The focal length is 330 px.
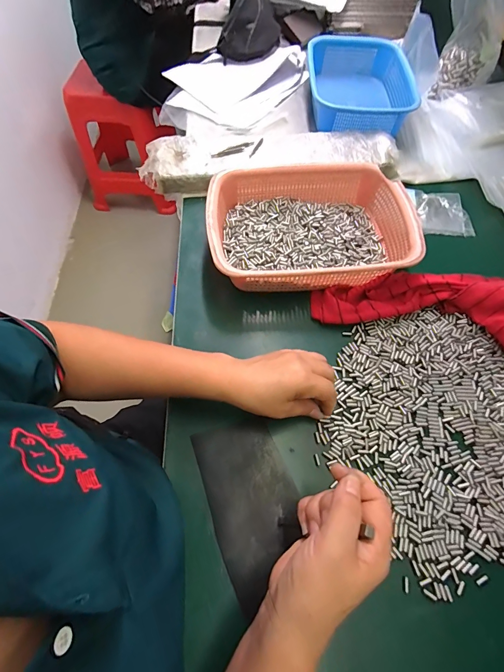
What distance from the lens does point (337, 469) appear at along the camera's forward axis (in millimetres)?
279

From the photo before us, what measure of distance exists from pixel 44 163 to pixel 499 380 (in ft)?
5.00

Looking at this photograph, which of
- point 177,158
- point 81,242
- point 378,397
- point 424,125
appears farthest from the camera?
point 81,242

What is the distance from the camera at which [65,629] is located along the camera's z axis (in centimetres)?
17.2

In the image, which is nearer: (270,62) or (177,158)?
(177,158)

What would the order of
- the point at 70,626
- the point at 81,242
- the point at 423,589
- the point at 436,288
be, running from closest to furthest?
the point at 70,626 → the point at 423,589 → the point at 436,288 → the point at 81,242

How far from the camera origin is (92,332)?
14.18 inches

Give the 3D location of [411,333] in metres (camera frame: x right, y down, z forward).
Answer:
(0.224, -0.004, 0.470)

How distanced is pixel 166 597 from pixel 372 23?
129.4cm

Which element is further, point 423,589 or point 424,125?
point 424,125

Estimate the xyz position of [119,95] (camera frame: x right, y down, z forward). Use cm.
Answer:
(-47.5, -86.2, 120.0)

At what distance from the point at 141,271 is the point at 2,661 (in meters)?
1.40

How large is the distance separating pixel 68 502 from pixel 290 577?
15.9 cm

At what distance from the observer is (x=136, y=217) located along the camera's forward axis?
1.56m

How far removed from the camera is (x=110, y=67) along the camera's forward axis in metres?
1.11

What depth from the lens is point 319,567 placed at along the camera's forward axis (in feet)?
0.75

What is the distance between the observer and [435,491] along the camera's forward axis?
0.38 meters

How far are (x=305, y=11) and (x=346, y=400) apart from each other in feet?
3.53

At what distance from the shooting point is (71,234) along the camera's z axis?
59.12 inches

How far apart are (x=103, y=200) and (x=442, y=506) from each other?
5.561 ft

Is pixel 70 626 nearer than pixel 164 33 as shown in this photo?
Yes

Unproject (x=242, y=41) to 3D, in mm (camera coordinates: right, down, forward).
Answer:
(-23, -706, 800)

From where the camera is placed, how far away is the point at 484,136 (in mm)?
670
